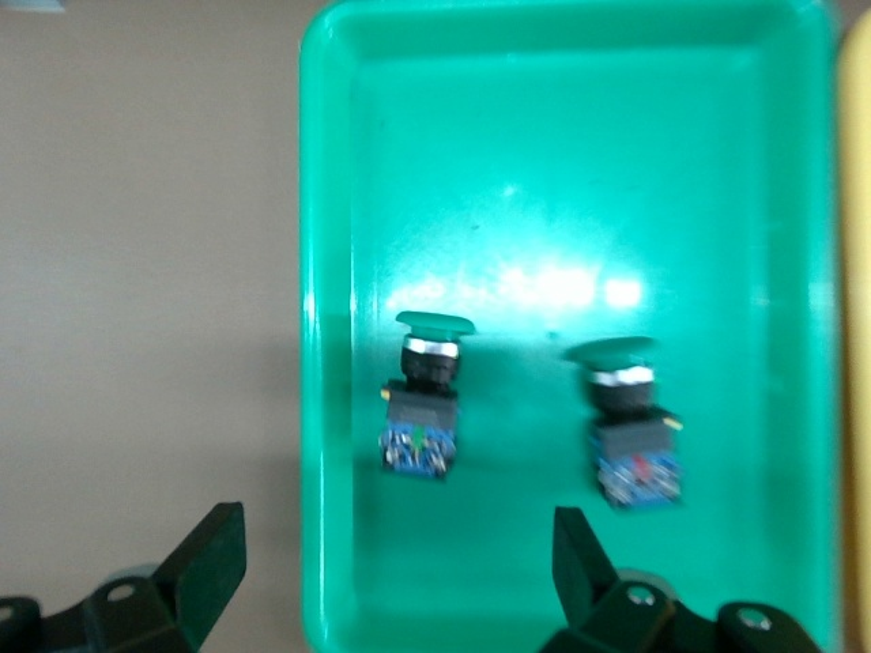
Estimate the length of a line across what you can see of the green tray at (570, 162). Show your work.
Real size ≈ 25.6 cm
Opposite edges: (301, 326), (837, 326)
Size in the image = 837 − 301 = 536 px
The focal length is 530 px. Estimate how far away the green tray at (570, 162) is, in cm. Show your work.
Distance = focal length × real size / size in the image = 530 × 25.6 / 536 = 25.3 cm
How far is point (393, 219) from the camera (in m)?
0.281
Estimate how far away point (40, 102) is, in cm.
29.5
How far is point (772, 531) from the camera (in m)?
0.263
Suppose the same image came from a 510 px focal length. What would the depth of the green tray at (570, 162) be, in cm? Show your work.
Distance = focal length × real size / size in the image = 510 × 25.6 / 536 = 24.4 cm
